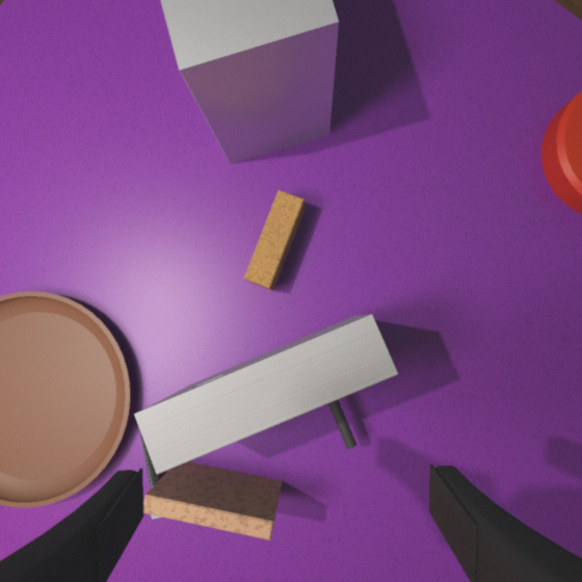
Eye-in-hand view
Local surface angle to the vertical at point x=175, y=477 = 0°
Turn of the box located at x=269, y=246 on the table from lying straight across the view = 69°
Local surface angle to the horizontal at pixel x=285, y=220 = 0°
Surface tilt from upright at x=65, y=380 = 90°
